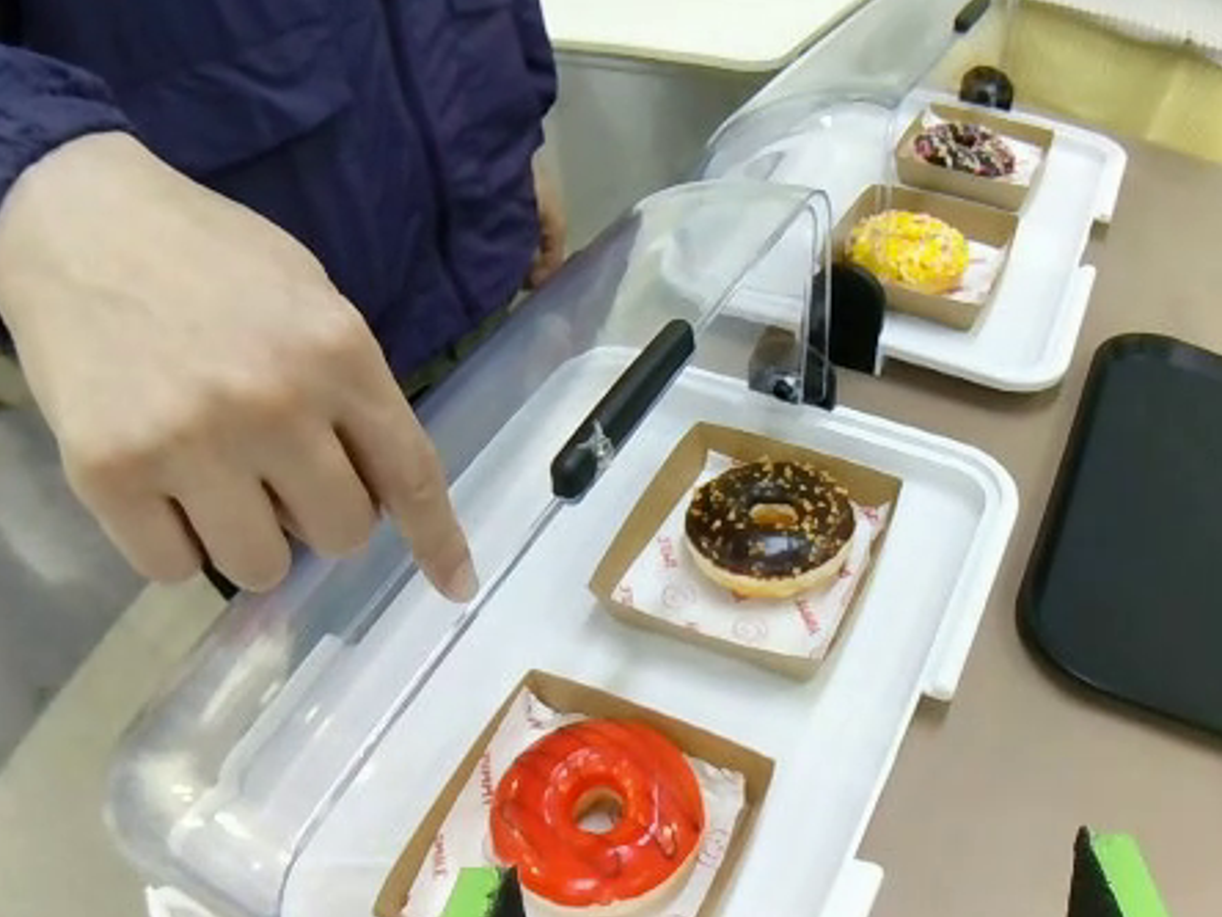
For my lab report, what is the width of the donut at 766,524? 9.1 centimeters
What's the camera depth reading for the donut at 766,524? 54.1 centimeters
